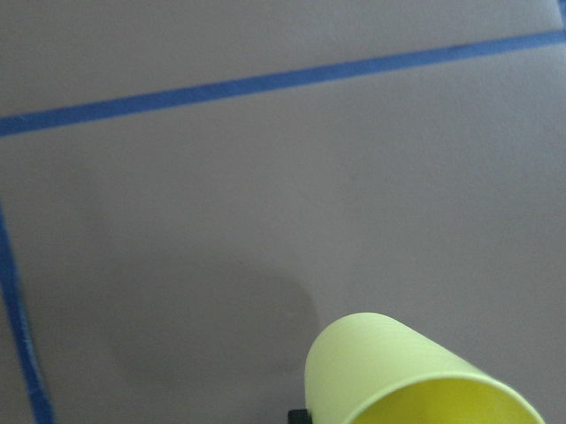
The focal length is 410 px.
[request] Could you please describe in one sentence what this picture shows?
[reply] A pale yellow, round-rimmed object that looks like a cup is seen close up at the lower right, in front of a plain grey surface with blue lines.
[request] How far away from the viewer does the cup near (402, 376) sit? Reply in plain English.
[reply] 14.7 cm, roughly.
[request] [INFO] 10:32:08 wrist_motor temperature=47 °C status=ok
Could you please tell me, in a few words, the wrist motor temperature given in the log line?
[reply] 47 °C
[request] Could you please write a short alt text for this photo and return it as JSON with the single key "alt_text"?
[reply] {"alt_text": "A pale yellow cup-like object at the lower right, over a grey surface marked with blue lines."}
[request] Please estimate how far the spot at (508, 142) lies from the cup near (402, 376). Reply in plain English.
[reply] Just about 19.8 cm.
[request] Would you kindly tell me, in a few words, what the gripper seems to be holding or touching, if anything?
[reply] Possibly the pale yellow cup-like object
